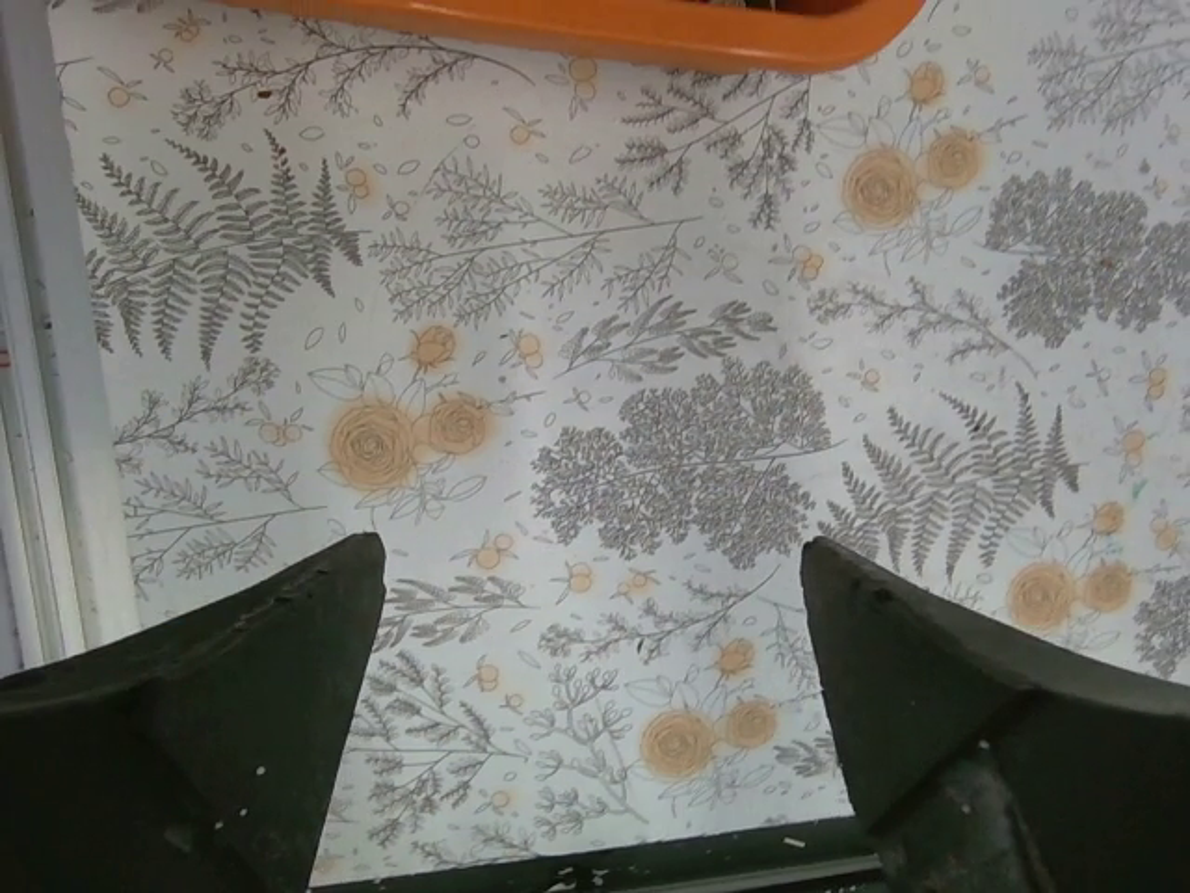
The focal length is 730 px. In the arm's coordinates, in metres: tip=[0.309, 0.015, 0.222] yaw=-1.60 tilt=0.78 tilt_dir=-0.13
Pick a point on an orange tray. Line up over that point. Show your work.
Orange tray: pixel (662, 32)
Where the gripper would land: (546, 454)
Gap right in the image ≈ 0.032 m
Gap up in the image ≈ 0.150 m
Image right, in the arm's axes = (cos(yaw), sin(yaw)) = (cos(-1.60), sin(-1.60)) = (-0.029, -1.000)
Image up, in the arm's axes = (-sin(yaw), cos(yaw)) = (1.000, -0.029)
Move = gap right · image right + gap up · image up = 0.032 · (-0.029, -1.000) + 0.150 · (1.000, -0.029) = (0.149, -0.036) m
New position = tip + move = (0.309, 0.015) + (0.149, -0.036) = (0.458, -0.021) m
Length of the move = √(0.149² + (-0.036)²) = 0.153 m
Lined up before moving (within 0.02 m)? 0.153 ≥ 0.02, so no
